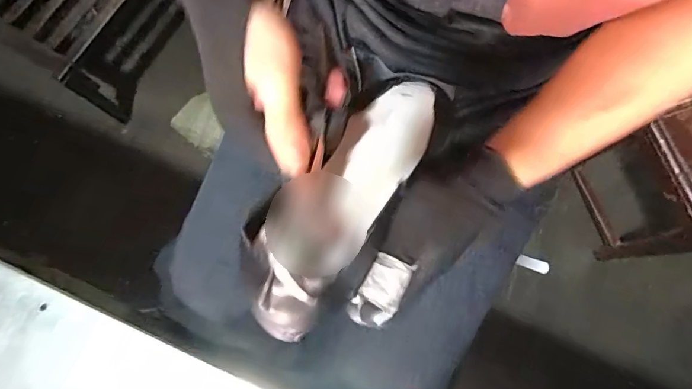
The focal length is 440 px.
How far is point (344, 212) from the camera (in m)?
0.307
